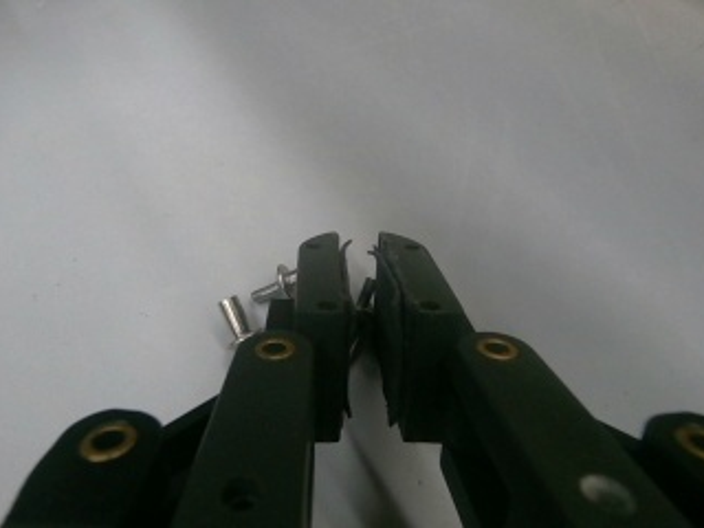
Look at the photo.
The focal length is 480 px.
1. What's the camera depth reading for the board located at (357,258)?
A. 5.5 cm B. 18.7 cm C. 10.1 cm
C
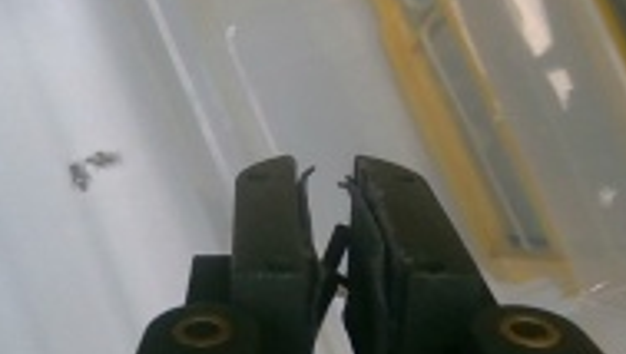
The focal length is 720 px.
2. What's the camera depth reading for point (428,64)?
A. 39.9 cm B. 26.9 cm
A
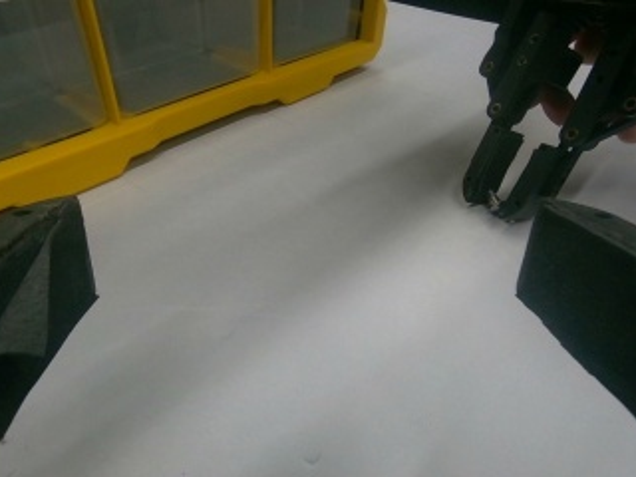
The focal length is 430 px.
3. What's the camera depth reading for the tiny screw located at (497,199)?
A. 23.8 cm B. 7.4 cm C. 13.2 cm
A
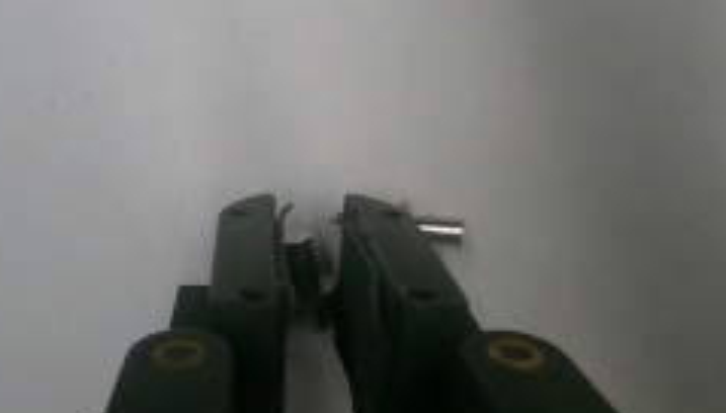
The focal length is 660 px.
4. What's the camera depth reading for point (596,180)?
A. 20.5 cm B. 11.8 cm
B
